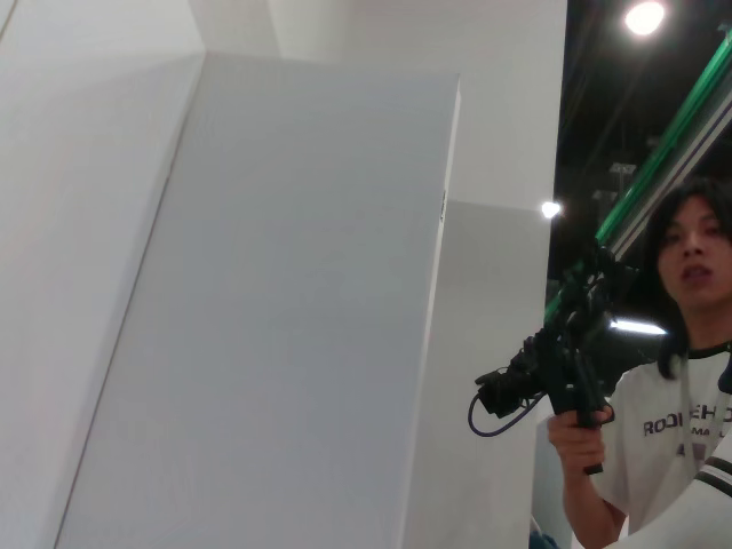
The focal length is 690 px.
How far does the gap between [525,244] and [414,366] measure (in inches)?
49.06

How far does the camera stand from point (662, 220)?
1.18 metres

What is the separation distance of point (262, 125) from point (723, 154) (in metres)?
3.58

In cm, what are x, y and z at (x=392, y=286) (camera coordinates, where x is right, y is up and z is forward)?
(4.5, -1.2, 91.1)

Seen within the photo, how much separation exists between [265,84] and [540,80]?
147.0cm

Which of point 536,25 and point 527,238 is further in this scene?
point 536,25

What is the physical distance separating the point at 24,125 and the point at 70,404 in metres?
0.33

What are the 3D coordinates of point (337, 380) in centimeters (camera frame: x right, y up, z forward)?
(-2.6, -12.8, 86.8)

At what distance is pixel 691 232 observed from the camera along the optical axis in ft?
3.66

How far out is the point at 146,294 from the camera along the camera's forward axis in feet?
3.01

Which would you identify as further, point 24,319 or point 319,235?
point 319,235

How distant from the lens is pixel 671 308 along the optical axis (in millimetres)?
1189

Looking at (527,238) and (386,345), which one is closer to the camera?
(386,345)

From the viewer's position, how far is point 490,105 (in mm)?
2234

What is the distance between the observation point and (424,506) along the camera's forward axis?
68.33 inches

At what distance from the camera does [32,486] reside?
75.0 cm

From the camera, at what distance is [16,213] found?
0.66 m
